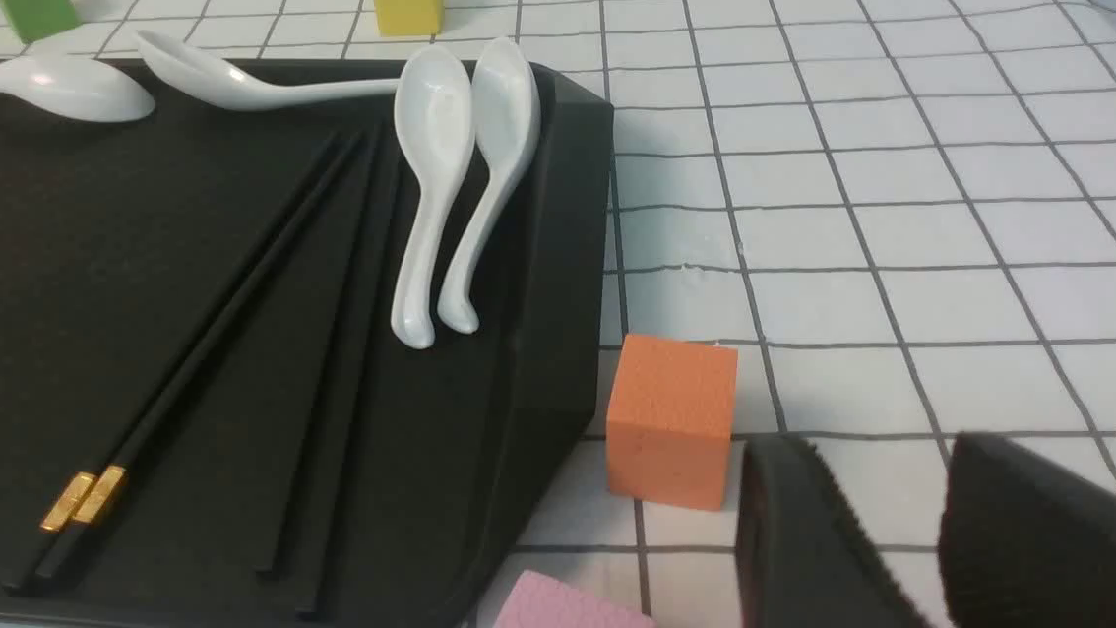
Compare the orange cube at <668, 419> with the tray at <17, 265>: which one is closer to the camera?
the orange cube

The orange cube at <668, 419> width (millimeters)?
33 mm

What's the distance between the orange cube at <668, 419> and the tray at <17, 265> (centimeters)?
27.2 cm

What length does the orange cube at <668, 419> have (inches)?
1.9 in

